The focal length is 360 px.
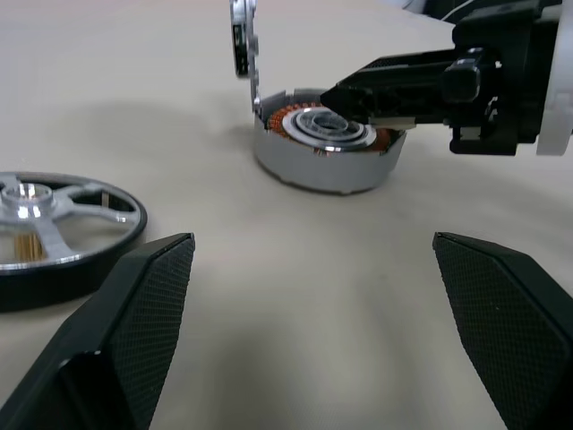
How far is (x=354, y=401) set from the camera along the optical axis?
11.1 centimetres

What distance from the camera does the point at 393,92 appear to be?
0.176 meters

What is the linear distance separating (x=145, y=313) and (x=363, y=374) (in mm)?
80

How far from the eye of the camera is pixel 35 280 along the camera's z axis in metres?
0.107

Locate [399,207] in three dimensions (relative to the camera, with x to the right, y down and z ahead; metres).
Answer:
(0.063, -0.006, 0.201)

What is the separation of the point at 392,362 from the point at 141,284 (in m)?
0.092

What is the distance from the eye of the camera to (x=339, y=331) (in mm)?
129

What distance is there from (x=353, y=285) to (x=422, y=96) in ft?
0.314

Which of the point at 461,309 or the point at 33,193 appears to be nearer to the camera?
the point at 461,309

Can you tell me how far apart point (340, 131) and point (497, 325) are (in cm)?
15.4

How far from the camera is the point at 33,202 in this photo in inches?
4.86

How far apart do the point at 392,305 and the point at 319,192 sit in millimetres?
84

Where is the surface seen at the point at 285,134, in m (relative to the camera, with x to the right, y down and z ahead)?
(-0.002, -0.047, 0.202)

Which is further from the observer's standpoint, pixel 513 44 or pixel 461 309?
pixel 513 44

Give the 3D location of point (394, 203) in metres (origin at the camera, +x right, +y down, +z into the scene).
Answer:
(0.060, -0.008, 0.203)

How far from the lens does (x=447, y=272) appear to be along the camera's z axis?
98 mm

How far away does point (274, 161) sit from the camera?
199mm

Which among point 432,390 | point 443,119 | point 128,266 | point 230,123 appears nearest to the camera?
point 128,266

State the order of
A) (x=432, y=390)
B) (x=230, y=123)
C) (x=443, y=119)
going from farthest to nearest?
(x=230, y=123) → (x=443, y=119) → (x=432, y=390)

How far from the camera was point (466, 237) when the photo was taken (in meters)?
0.094

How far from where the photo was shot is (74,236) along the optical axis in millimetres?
147

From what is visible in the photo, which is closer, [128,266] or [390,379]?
[128,266]

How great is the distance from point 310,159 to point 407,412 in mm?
123
